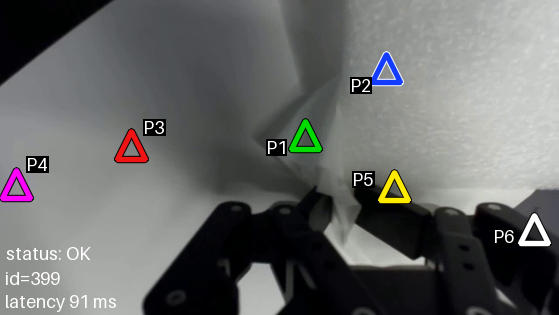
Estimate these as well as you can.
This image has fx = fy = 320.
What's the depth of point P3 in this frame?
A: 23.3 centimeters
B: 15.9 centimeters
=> B
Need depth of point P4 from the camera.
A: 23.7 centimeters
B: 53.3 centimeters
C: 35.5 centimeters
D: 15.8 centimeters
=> D
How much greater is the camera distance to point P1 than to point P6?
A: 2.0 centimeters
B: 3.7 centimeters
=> B
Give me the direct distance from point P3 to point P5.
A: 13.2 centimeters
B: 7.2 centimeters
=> A
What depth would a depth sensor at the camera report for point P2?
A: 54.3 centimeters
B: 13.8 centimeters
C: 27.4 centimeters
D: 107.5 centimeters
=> B
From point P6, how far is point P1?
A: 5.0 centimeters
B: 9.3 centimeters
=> B
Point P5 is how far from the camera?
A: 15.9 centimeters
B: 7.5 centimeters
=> A
